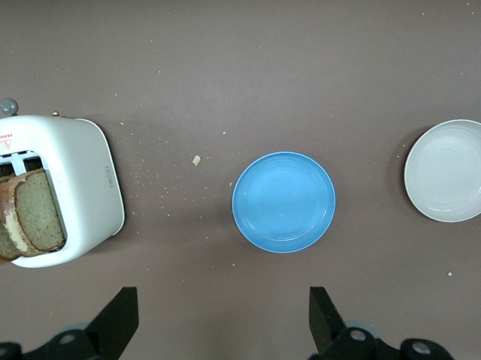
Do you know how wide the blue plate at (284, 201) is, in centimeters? around 20.0 centimeters
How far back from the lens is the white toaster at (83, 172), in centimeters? around 44.4 centimeters
